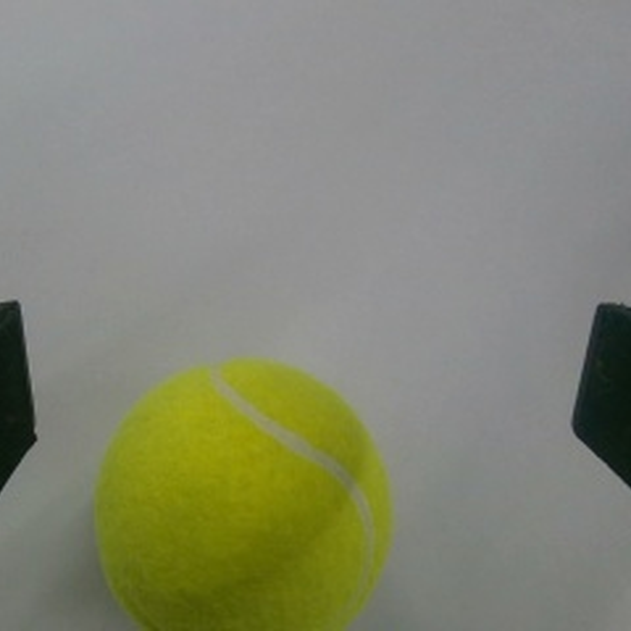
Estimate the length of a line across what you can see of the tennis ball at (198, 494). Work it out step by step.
Actual size ≈ 6.1 cm
Edges: (95, 494), (387, 494)
Size in the image = 387 − 95 = 292 px
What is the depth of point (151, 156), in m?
0.21
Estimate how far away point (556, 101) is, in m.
0.27
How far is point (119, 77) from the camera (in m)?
0.22
